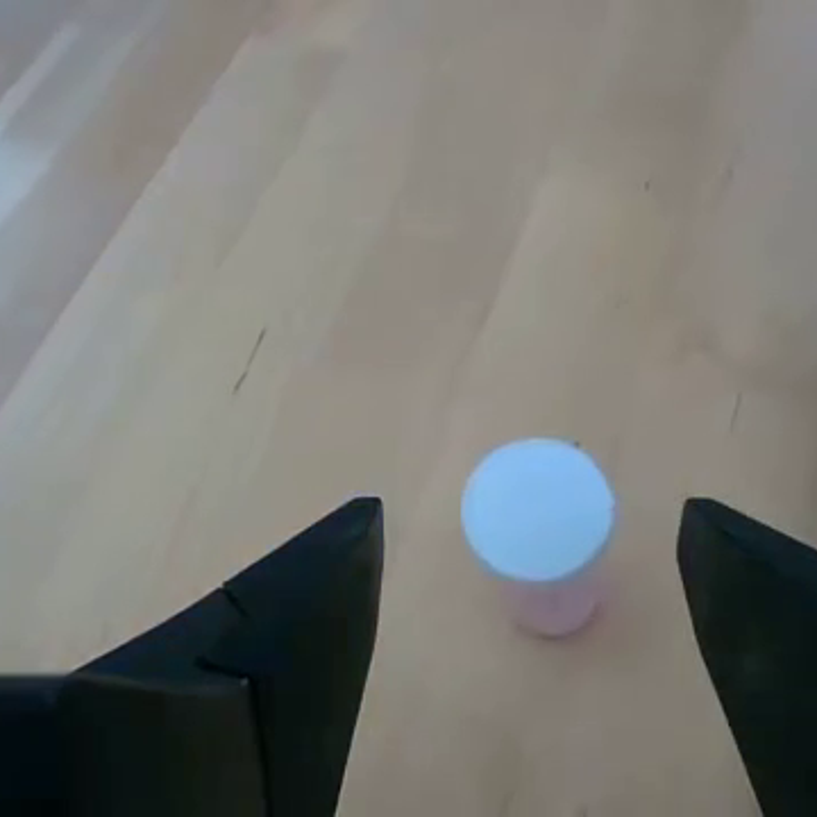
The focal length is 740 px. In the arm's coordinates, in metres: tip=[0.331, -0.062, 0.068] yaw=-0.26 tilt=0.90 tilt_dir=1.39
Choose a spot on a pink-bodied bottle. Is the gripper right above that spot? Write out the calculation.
Pink-bodied bottle: at (541, 529)
Spot straight below the gripper: (532, 581)
Error right in the picture ≈ 0.002 m
Error up in the picture ≈ 0.009 m
Picture right, in the arm's axes = (cos(yaw), sin(yaw)) = (cos(-0.26), sin(-0.26)) = (0.966, -0.257)
Picture up, in the arm's axes = (-sin(yaw), cos(yaw)) = (0.257, 0.966)
Move = error right × picture right + error up × picture up = 0.002 × (0.966, -0.257) + 0.009 × (0.257, 0.966) = (0.004, 0.008) m
Goal = tip + move = (0.331, -0.062) + (0.004, 0.008) = (0.335, -0.054) m
Length of the move = √(0.004² + 0.008²) = 0.009 m
Lined up (within 0.02 m)? 0.009 < 0.02, so yes
